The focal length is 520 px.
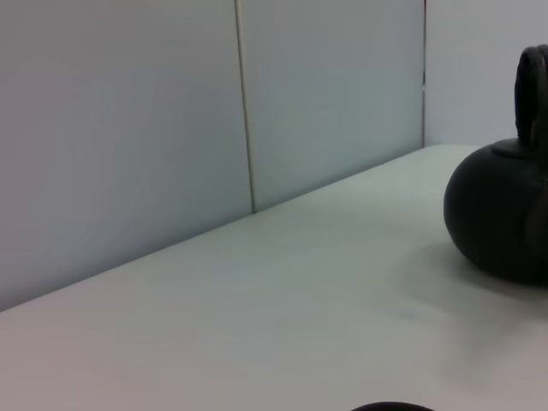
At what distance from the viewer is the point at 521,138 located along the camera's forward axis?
379mm

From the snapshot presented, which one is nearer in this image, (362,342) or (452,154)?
(362,342)

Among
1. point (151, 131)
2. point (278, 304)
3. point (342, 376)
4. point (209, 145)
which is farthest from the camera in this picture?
point (209, 145)

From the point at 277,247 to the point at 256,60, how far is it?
205 millimetres

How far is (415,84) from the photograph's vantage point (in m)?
0.792

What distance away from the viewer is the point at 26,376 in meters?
0.302

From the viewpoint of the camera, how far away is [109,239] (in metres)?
0.448

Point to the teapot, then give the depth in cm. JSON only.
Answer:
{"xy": [501, 214], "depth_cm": 33.2}

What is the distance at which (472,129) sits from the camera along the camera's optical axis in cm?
79.2

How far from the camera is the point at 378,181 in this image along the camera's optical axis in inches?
25.65

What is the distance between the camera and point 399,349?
29.4 cm

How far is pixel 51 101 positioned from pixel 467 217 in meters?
0.313

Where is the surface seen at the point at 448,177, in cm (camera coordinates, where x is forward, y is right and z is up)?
(63.9, 21.9, 3.6)

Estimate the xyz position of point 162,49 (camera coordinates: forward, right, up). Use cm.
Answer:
(45.8, -9.2, 13.8)

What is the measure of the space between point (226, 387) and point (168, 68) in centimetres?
29.7

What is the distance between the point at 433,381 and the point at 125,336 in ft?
0.616

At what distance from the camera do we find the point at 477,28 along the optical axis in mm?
748

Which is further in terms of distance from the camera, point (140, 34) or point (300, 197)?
point (300, 197)

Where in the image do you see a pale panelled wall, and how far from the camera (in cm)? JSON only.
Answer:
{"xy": [172, 128], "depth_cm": 47.8}
